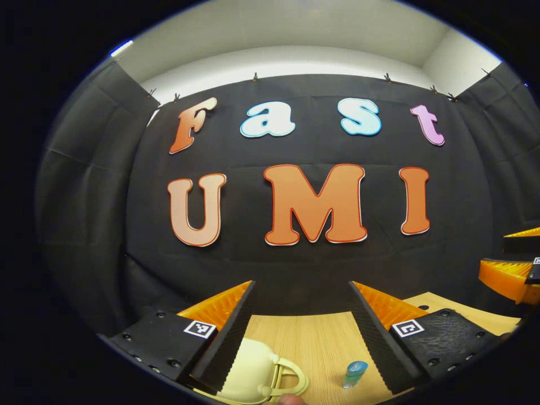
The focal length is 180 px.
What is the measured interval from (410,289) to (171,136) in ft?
4.611

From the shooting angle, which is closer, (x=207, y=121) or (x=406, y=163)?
(x=406, y=163)

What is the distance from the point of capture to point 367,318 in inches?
2.89

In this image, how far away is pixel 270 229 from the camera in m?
0.642

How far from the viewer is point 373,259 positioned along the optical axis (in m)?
0.560

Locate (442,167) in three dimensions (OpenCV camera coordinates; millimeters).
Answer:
(744, -188, 506)

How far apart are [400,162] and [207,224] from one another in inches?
31.86

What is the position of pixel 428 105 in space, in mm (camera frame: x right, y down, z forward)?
(747, -576, 499)

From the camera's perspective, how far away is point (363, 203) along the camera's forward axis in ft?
1.908

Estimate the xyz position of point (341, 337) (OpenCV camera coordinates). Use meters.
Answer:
(0.232, 0.571, 0.445)

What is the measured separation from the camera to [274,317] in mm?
655

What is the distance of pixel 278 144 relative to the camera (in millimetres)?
653

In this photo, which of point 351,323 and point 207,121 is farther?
point 207,121

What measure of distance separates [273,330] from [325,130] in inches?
37.34

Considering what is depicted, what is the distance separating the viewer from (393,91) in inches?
21.43

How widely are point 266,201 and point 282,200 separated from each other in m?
0.059

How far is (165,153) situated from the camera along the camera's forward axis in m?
0.776

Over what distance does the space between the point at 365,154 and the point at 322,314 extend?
0.773 meters

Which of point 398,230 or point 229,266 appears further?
point 229,266

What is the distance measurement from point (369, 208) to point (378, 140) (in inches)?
12.21

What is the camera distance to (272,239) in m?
0.641
